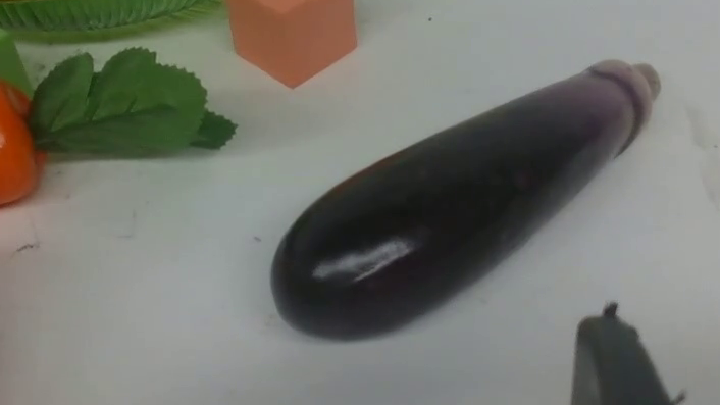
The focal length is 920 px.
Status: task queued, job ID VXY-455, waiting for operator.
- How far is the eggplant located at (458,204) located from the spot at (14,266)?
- 14.3cm
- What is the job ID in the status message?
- VXY-455
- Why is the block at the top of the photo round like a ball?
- It isn't round; it has flat faces and corners.
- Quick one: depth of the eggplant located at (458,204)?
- 25.9cm
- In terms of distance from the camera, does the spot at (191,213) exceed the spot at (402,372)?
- yes
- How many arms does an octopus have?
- An octopus has eight arms.
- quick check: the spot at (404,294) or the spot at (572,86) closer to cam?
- the spot at (404,294)
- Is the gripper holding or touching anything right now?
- No, the gripper doesn't appear to be holding or touching anything.
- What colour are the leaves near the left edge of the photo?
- Dark green
